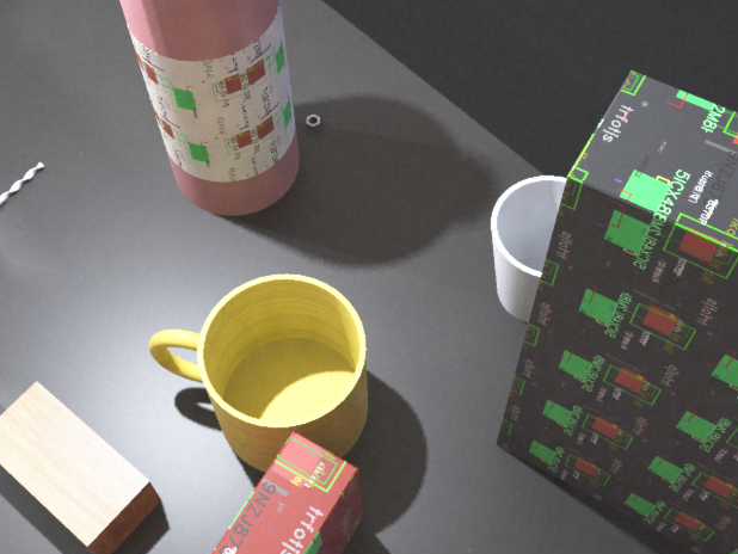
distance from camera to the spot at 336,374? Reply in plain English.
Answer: I'd say 621 mm.
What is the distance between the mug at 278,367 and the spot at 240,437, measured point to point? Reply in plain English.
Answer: 76 mm or so.
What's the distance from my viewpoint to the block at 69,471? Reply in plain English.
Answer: Maybe 560 mm.
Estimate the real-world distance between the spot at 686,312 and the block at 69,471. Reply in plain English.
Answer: Looks like 347 mm.
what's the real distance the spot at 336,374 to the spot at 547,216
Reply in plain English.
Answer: My estimate is 162 mm.
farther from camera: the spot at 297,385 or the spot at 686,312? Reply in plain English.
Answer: It's the spot at 297,385.
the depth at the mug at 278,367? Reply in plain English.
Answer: It's roughly 624 mm from the lens.
